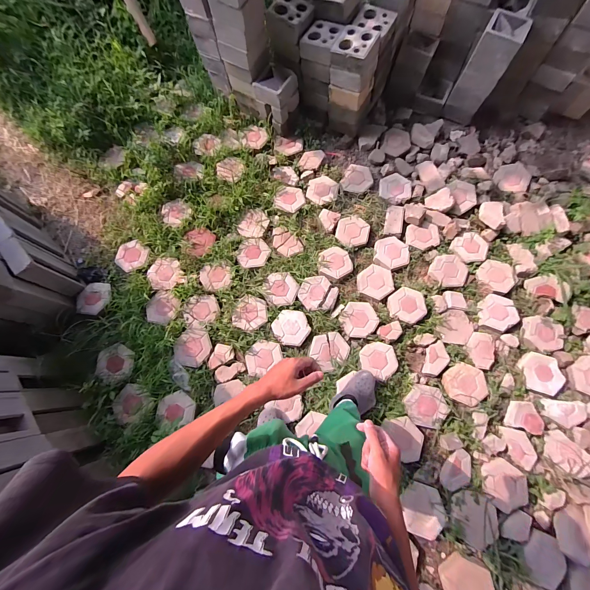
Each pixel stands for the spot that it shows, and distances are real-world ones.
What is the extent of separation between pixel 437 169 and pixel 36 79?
2573 millimetres

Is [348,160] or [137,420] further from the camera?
[348,160]

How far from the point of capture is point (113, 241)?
1688mm

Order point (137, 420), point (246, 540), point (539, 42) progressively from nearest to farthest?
point (246, 540) < point (137, 420) < point (539, 42)

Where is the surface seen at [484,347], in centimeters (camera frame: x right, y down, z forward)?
(101.5, 28.3, 149.2)

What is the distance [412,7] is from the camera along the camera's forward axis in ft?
5.222

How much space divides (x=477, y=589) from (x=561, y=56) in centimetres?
261.7

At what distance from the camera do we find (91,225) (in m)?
1.737

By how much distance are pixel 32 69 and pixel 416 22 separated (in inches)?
91.65

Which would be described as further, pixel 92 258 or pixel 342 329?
pixel 92 258

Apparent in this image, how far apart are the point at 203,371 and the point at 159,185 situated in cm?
116.2

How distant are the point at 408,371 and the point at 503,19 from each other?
6.127 ft

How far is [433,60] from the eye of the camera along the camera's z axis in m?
1.717

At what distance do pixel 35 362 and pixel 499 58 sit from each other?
2746mm

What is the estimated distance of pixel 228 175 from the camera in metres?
1.766

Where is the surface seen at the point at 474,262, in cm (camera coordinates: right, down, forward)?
(106.1, -19.1, 164.8)

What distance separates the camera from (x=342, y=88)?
1577 millimetres

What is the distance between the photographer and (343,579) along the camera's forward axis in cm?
25.4

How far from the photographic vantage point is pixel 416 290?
158.6 cm

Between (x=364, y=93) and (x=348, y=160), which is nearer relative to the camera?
(x=364, y=93)

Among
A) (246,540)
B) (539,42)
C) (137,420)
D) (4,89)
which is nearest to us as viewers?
(246,540)

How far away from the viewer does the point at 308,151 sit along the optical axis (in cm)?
188.7

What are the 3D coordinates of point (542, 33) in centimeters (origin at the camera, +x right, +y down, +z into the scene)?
(130.1, -137.7, 146.5)
